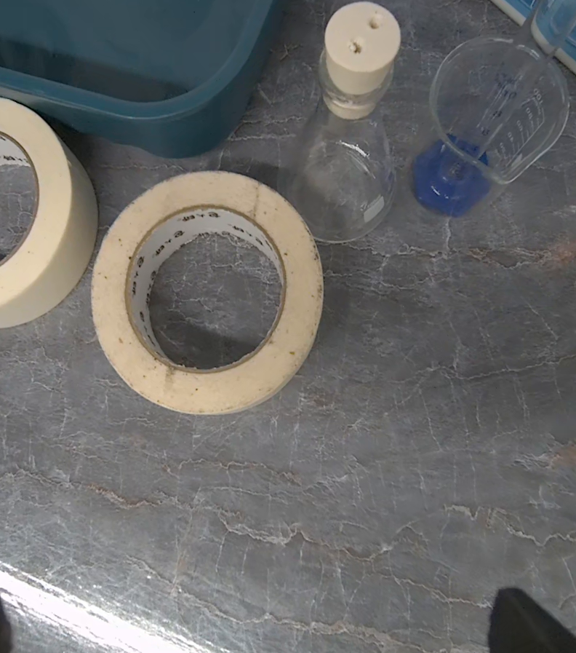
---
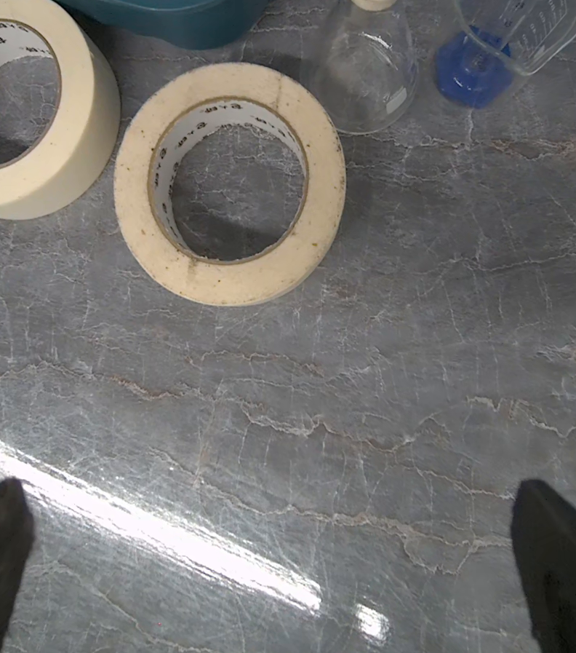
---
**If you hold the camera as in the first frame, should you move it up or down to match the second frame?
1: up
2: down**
2

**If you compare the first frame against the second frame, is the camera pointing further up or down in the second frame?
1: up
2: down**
2

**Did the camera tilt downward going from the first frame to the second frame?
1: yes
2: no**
1

